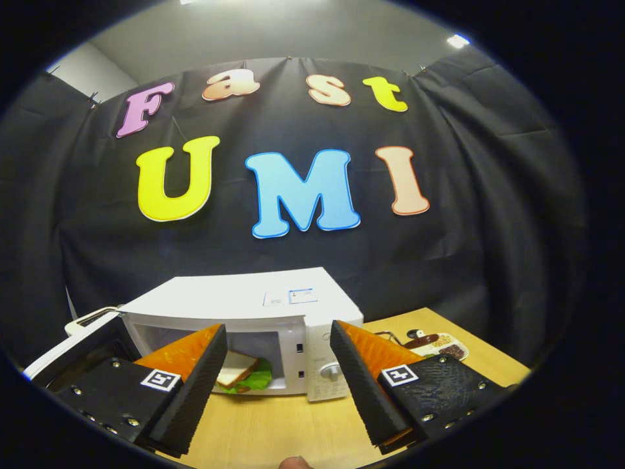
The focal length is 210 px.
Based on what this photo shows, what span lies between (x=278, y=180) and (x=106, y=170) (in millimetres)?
702

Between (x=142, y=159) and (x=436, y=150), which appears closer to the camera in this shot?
(x=142, y=159)

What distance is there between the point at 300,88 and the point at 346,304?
876mm

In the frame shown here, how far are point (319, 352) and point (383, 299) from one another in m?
0.483

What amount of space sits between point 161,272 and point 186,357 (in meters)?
0.610

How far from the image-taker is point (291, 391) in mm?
270

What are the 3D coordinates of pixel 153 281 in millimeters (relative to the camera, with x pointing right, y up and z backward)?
(-514, -178, -515)

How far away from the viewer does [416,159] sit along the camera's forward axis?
72.1 centimetres

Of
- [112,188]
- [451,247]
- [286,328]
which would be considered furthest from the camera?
[451,247]

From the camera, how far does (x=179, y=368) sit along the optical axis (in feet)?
0.220

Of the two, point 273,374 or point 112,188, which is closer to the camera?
point 273,374

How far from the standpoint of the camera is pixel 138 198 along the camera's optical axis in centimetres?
50.3

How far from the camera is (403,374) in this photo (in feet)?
0.221

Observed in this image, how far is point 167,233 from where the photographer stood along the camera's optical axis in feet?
1.752

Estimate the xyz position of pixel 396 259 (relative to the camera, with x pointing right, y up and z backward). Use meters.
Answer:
(0.295, -0.095, -0.678)

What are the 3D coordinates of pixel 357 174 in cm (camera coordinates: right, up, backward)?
(15.8, 23.1, -67.3)

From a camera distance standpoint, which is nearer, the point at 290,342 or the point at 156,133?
the point at 290,342

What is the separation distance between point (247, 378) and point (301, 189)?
58.7cm

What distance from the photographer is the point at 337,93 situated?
2.247 feet

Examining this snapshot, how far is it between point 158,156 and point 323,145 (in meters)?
0.584

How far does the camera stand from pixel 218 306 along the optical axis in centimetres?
28.6

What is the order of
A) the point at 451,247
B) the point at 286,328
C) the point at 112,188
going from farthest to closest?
the point at 451,247 > the point at 112,188 > the point at 286,328

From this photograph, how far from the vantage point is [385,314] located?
66.3 centimetres
